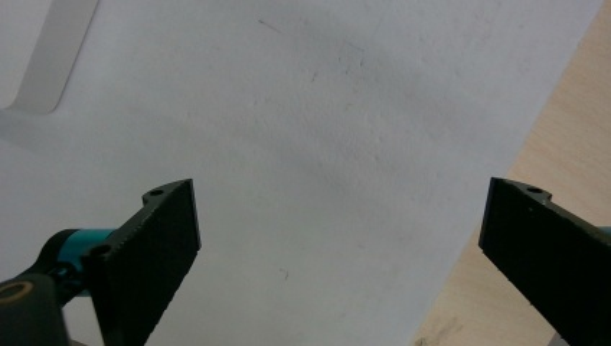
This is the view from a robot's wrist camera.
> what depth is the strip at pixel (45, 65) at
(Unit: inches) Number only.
6.4
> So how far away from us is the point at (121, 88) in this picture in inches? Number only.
7.3
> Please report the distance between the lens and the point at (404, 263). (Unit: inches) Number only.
8.5
